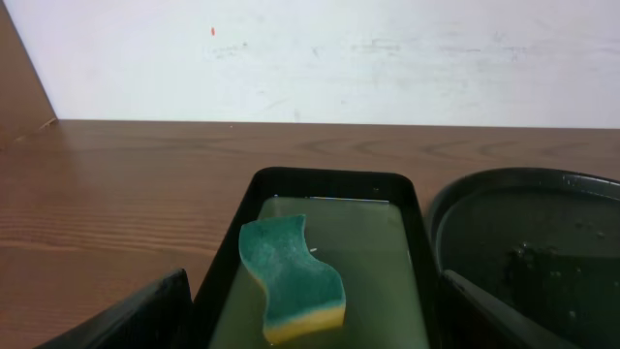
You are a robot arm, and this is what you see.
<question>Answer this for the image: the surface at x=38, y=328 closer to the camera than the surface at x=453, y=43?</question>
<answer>yes</answer>
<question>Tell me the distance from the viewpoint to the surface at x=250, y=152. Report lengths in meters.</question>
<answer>0.512 m</answer>
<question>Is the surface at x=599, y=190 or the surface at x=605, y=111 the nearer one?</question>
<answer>the surface at x=599, y=190</answer>
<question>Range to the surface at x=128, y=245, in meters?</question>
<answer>0.334 m</answer>
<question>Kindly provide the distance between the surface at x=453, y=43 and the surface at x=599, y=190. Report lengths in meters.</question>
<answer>0.296 m</answer>
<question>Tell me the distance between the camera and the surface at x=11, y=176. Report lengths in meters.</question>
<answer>0.454 m</answer>
